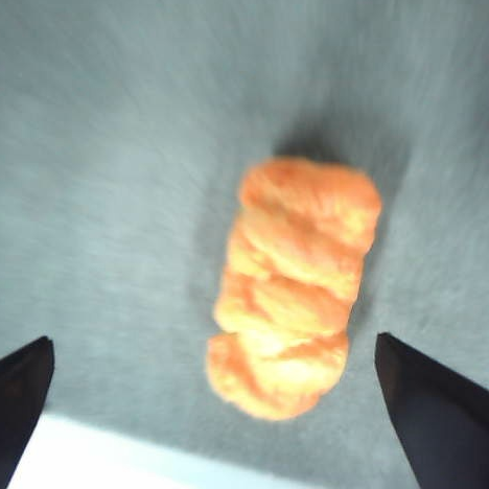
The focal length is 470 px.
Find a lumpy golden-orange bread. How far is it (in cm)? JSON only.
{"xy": [302, 235], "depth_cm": 17.9}
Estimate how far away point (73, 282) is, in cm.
25.4
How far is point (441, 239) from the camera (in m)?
0.204
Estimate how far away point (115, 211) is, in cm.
24.2
